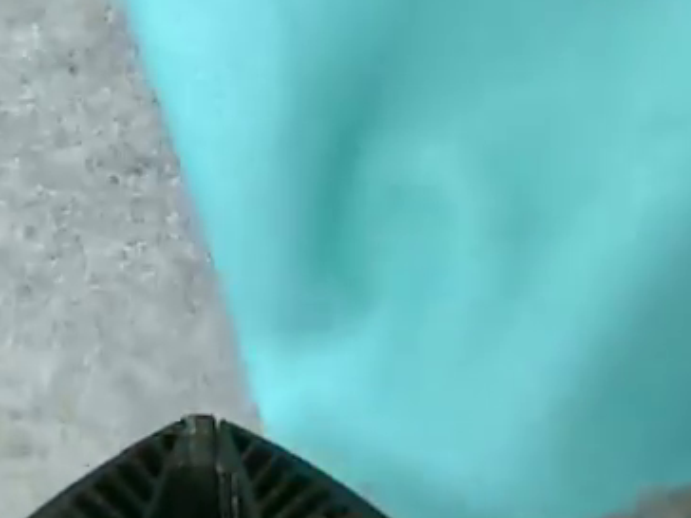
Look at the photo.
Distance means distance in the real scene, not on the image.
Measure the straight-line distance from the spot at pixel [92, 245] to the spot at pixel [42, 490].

2.0 inches

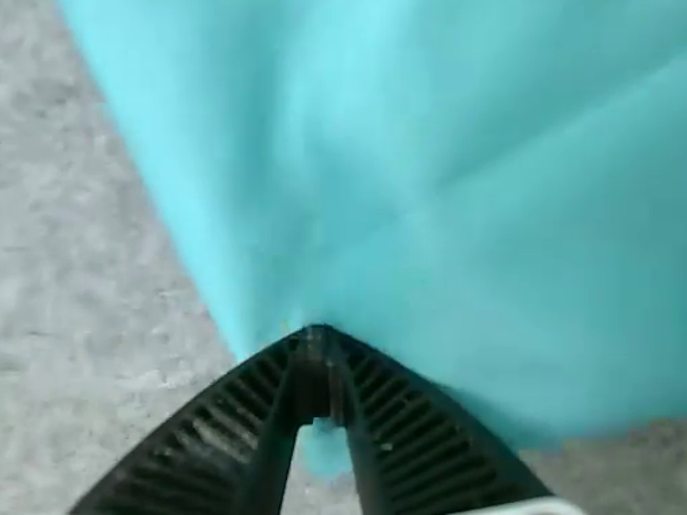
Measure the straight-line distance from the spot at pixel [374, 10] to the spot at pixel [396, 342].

2.4 inches

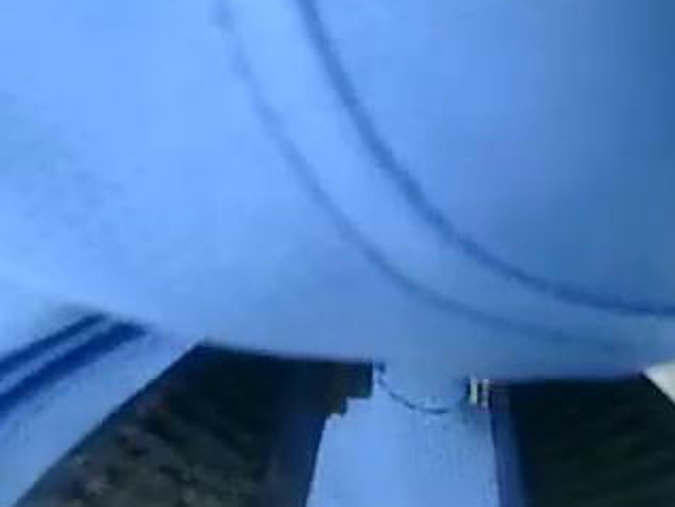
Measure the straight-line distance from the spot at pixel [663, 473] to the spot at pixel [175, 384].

2.0 inches

